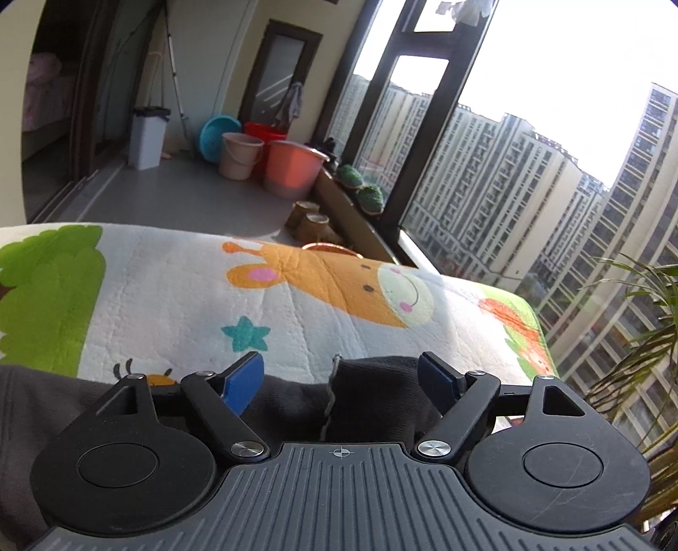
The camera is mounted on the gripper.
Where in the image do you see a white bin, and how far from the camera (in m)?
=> 148,136, 1.53 metres
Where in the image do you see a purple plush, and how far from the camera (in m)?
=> This photo doesn't show any purple plush.
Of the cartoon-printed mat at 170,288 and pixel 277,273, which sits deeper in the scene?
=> Pixel 277,273, it's more distant.
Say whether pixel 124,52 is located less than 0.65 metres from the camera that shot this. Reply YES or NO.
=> NO.
